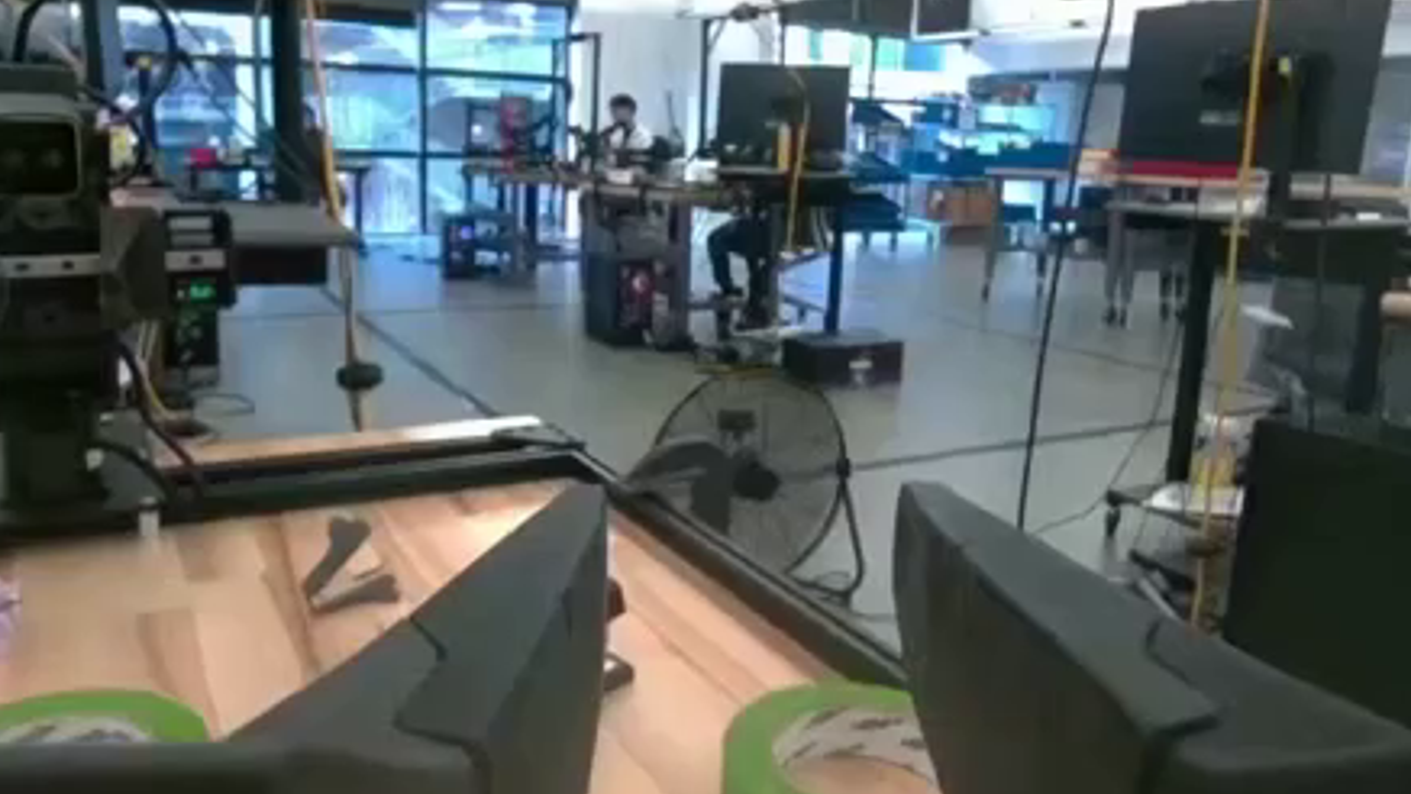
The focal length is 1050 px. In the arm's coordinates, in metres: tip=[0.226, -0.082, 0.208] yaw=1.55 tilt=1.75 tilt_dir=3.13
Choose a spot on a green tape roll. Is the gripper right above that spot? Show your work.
Green tape roll: pixel (82, 714)
Spot straight below the gripper: below the image
Gap right in the image ≈ -0.240 m
Gap up in the image ≈ 0.300 m
Image right, in the arm's axes = (cos(yaw), sin(yaw)) = (cos(1.55), sin(1.55)) = (0.021, 1.000)
Image up, in the arm's axes = (-sin(yaw), cos(yaw)) = (-1.000, 0.021)
Move = gap right × image right + gap up × image up = -0.240 × (0.021, 1.000) + 0.300 × (-1.000, 0.021) = (-0.305, -0.234) m
Target = tip + move = (0.226, -0.082) + (-0.305, -0.234) = (-0.079, -0.316) m
Length of the move = √((-0.305)² + (-0.234)²) = 0.384 m
Lined up (within 0.02 m)? 0.384 ≥ 0.02, so no
